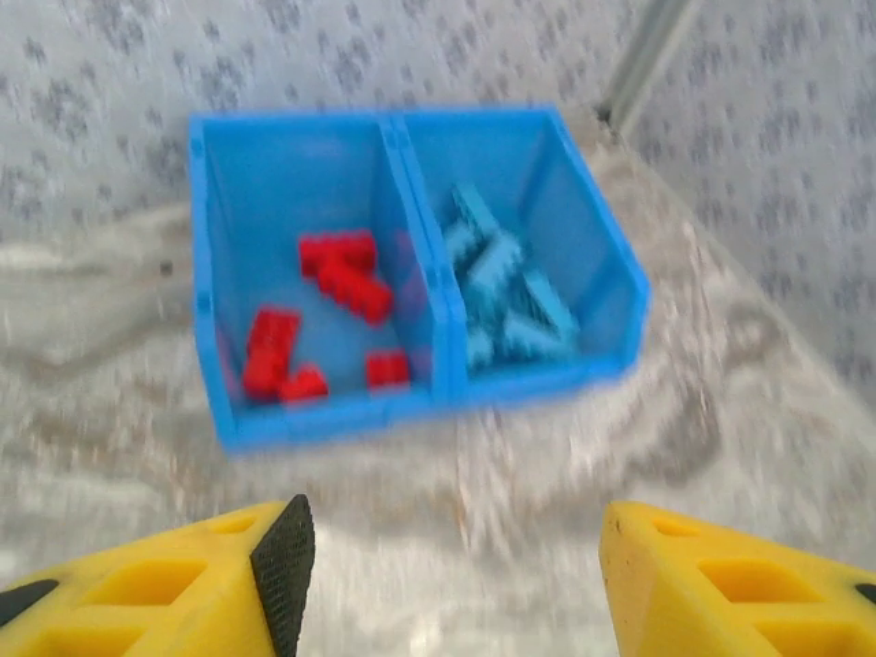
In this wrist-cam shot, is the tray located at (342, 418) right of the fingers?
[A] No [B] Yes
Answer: [A] No
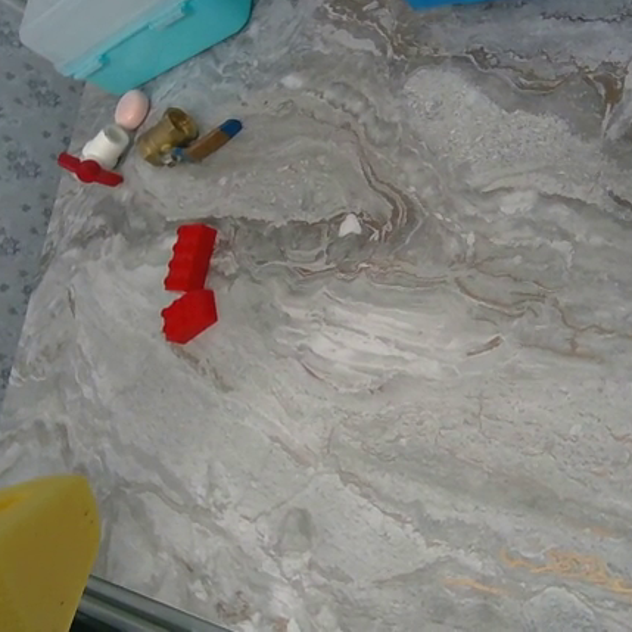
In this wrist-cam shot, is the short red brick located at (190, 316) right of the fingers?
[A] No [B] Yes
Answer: [A] No
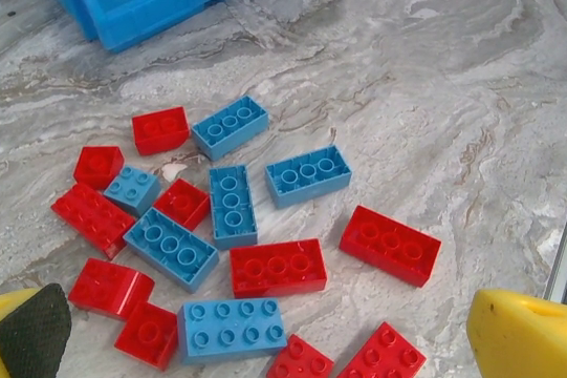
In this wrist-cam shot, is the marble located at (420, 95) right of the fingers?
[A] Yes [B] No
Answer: [A] Yes
